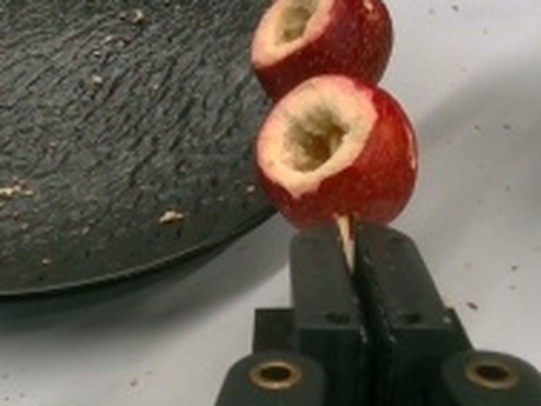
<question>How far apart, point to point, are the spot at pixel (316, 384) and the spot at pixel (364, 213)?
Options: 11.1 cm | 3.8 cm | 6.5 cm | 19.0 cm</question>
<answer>3.8 cm</answer>
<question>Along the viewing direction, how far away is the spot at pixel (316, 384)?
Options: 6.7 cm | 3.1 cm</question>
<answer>6.7 cm</answer>
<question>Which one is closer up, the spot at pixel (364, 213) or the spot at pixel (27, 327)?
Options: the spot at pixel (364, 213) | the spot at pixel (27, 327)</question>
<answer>the spot at pixel (364, 213)</answer>
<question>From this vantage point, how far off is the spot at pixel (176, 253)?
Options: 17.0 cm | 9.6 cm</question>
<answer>17.0 cm</answer>
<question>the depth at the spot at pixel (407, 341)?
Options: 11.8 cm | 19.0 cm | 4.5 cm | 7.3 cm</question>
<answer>7.3 cm</answer>
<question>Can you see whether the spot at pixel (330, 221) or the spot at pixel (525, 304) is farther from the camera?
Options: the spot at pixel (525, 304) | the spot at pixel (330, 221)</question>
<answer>the spot at pixel (525, 304)</answer>
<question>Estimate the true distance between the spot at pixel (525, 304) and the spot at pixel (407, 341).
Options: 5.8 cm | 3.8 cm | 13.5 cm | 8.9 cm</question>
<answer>13.5 cm</answer>
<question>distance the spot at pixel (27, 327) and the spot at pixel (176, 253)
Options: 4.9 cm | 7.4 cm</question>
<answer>4.9 cm</answer>
